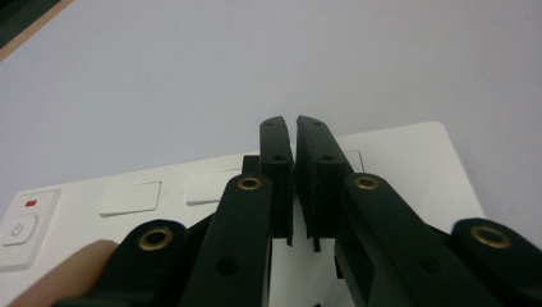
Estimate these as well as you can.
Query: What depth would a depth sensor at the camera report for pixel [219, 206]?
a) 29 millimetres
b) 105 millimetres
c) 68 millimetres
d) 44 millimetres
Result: c
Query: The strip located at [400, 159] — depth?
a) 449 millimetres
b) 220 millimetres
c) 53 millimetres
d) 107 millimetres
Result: d
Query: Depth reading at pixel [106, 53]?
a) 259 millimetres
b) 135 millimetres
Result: a
